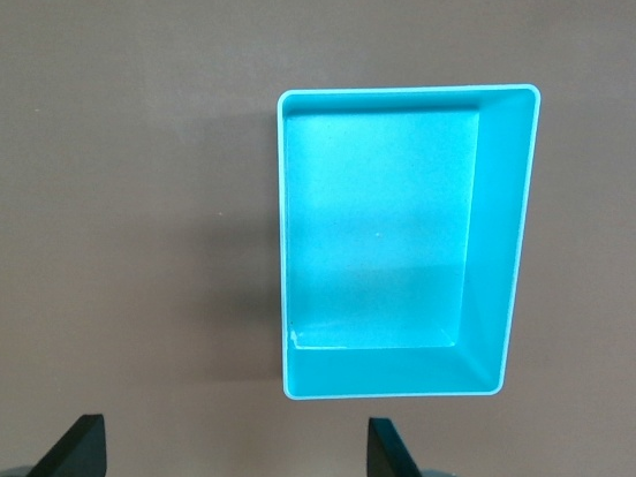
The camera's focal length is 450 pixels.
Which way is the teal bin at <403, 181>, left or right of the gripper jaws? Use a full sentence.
To grasp the teal bin at <403, 181>, the jaws have to slide right.

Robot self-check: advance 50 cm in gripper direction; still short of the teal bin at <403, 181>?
No

